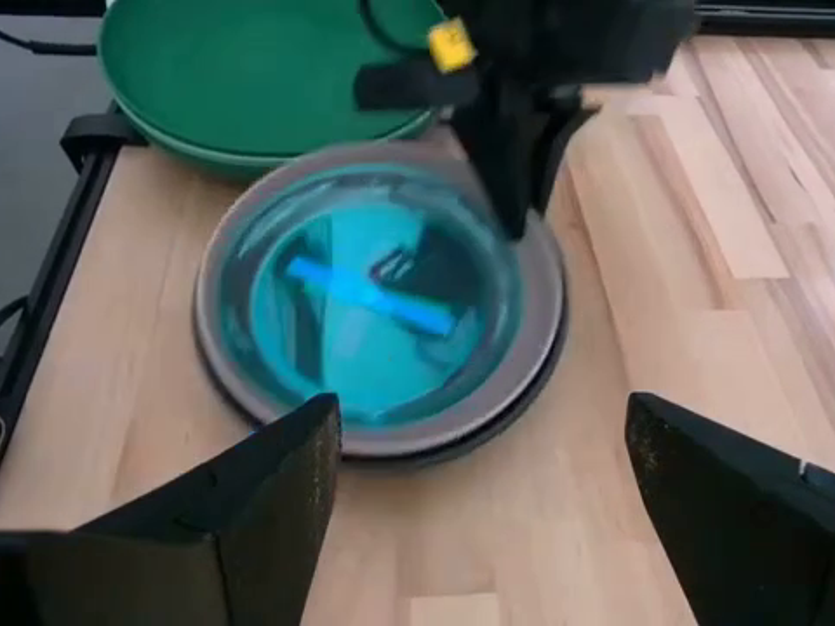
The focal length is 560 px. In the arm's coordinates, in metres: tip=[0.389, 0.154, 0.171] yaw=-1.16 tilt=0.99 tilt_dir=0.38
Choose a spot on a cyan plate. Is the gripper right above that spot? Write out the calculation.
Cyan plate: at (366, 313)
Spot straight below the gripper: (443, 591)
Gap right in the picture ≈ -0.043 m
Gap up in the picture ≈ 0.126 m
Picture right, in the arm's axes = (cos(yaw), sin(yaw)) = (cos(-1.16), sin(-1.16)) = (0.399, -0.917)
Picture up, in the arm's axes = (-sin(yaw), cos(yaw)) = (0.917, 0.399)
Move = gap right * picture right + gap up * picture up = -0.043 * (0.399, -0.917) + 0.126 * (0.917, 0.399) = (0.098, 0.090) m
Target = tip + move = (0.389, 0.154) + (0.098, 0.090) = (0.487, 0.244) m
Distance to move = sqrt(0.098^2 + 0.090^2) = 0.133 m
Lined up (within 0.02 m)? 0.133 >= 0.02, so no
